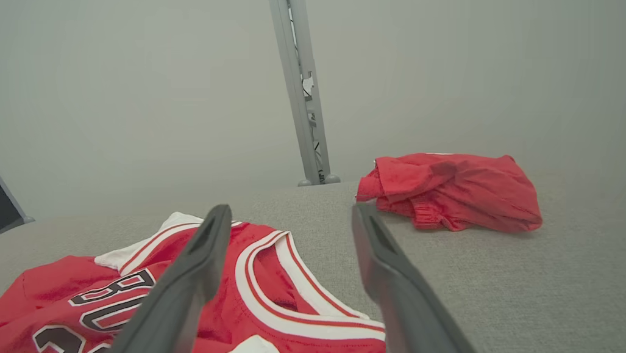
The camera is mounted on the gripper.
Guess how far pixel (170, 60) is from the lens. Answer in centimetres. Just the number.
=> 68.1
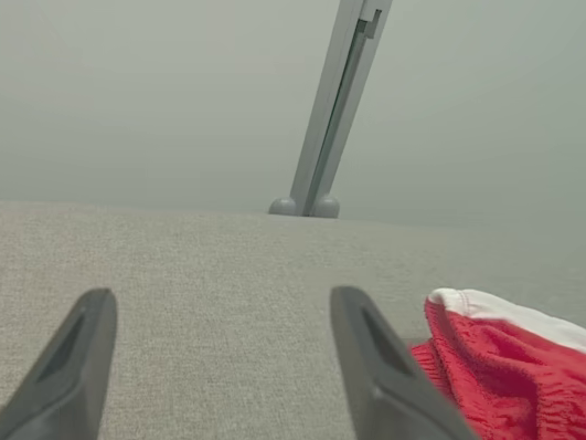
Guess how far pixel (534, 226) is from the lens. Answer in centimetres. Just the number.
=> 95.8
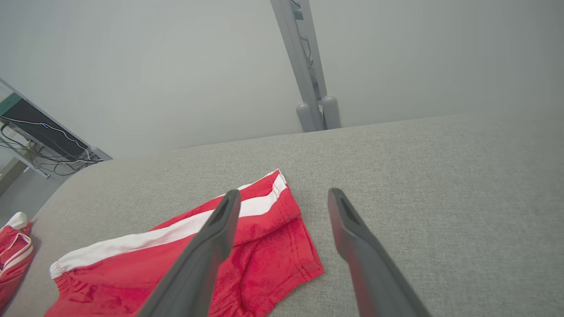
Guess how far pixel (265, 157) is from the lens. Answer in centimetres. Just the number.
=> 32.2
